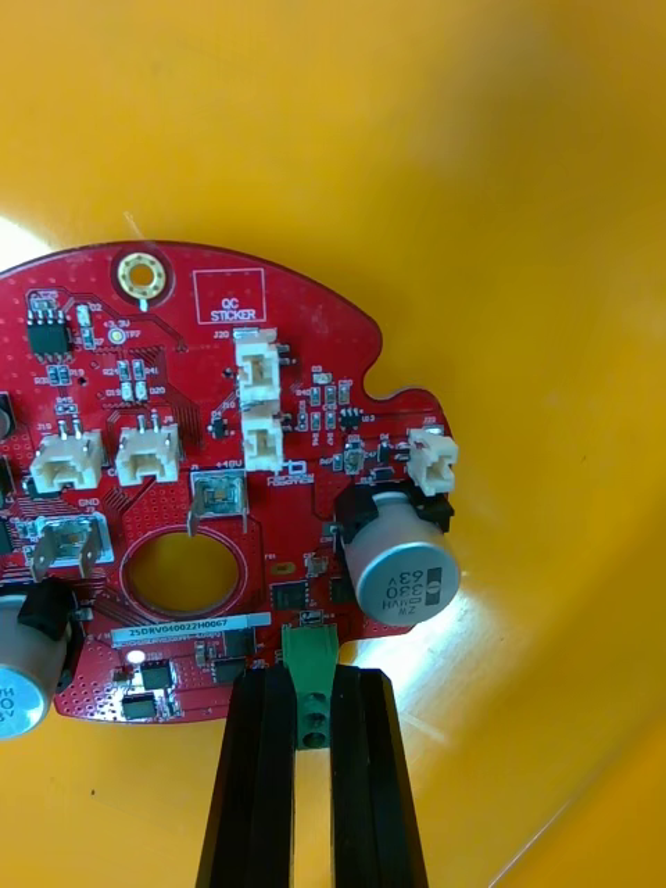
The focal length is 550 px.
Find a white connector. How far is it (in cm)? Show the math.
Location: (430, 461)
Opposite edges: (430, 496), (433, 432)
Span in pixels = √((433 − 430)² + (496 − 432)²) = 64 px
True span ≈ 1.1 cm
Depth = focal length × true span / span in pixels = 550 × 1.1 / 64 = 9.5 cm
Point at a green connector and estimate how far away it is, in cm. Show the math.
Location: (311, 661)
Opposite edges: (309, 628), (313, 748)
Span in pixels = √((313 − 309)² + (748 − 628)²) = 120 px
True span ≈ 2.1 cm
Depth = focal length × true span / span in pixels = 550 × 2.1 / 120 = 9.6 cm
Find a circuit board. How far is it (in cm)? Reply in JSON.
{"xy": [118, 398], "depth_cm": 8.3}
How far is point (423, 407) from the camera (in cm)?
9.3
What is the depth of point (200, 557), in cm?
9.7
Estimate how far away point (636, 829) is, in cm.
12.4
